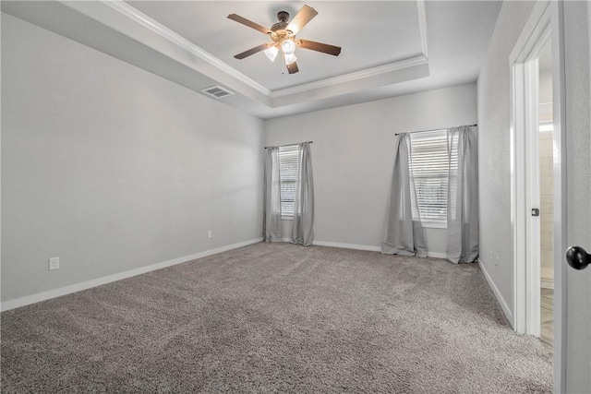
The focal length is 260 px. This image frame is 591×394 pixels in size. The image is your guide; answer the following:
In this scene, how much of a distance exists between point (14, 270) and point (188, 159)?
2.28 meters

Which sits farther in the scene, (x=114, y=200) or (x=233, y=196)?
(x=233, y=196)

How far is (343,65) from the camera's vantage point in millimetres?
3826

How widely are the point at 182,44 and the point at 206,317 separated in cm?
310

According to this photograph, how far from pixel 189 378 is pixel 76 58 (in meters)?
3.28

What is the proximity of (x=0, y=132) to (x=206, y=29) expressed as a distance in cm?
216

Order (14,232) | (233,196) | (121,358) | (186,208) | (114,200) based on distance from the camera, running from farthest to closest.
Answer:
(233,196)
(186,208)
(114,200)
(14,232)
(121,358)

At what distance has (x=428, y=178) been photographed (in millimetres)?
4195

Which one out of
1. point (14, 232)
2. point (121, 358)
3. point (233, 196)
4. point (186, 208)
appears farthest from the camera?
point (233, 196)

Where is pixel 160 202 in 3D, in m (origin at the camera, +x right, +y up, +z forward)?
(-1.86, -0.08, 3.64)

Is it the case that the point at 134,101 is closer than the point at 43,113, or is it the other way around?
the point at 43,113

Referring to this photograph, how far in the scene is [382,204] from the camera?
4.50 meters

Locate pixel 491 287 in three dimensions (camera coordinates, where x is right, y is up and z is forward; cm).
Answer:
(200, -92, 270)

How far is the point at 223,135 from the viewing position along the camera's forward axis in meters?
4.70

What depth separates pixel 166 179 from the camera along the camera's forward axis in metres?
3.72

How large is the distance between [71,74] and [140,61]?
0.73 metres

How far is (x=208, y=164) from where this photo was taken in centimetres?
438

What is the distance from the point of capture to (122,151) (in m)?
3.21

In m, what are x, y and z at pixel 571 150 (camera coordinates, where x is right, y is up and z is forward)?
(0.88, 0.15, 0.84)

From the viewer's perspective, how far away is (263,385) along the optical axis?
54.5 inches

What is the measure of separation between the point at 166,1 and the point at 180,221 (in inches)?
106

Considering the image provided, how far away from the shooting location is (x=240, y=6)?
2.61 metres

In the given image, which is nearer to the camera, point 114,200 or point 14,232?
point 14,232
